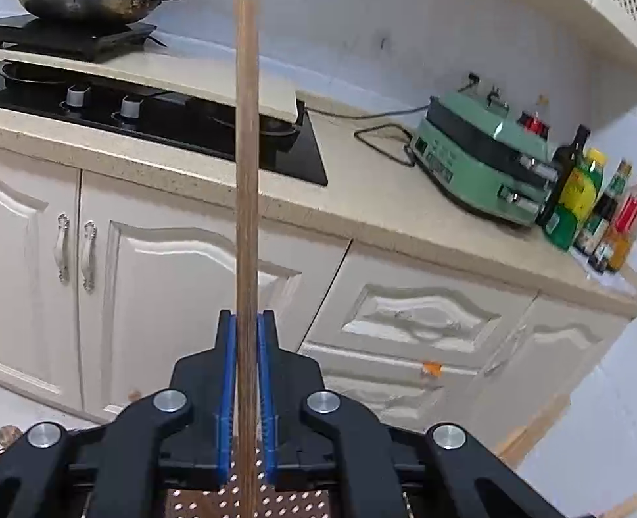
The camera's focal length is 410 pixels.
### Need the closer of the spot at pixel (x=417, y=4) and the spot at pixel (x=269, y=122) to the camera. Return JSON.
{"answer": "spot at pixel (x=269, y=122)"}

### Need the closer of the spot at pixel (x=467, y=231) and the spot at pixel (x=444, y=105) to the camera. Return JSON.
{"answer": "spot at pixel (x=467, y=231)"}

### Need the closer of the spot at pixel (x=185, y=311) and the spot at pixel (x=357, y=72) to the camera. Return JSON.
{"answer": "spot at pixel (x=185, y=311)"}

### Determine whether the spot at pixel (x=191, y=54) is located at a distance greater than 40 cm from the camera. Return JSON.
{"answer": true}

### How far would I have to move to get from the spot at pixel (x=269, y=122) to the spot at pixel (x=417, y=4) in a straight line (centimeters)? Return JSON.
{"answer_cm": 56.5}

